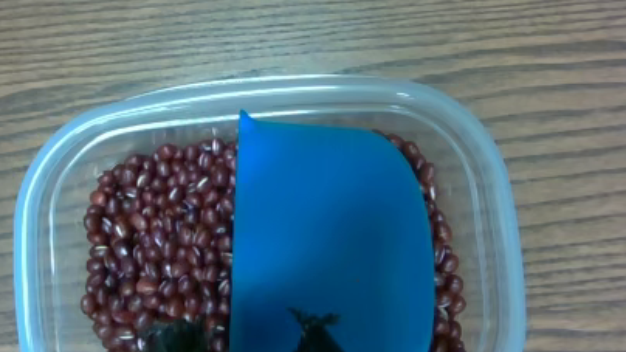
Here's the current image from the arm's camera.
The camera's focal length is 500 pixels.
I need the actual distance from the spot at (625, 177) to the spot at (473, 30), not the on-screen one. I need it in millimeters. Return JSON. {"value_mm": 95}
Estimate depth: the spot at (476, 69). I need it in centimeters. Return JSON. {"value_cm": 24.0}
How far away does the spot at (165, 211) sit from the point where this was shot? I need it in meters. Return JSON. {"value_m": 0.174}
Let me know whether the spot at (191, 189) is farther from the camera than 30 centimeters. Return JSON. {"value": false}
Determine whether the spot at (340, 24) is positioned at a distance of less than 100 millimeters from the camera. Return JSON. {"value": false}
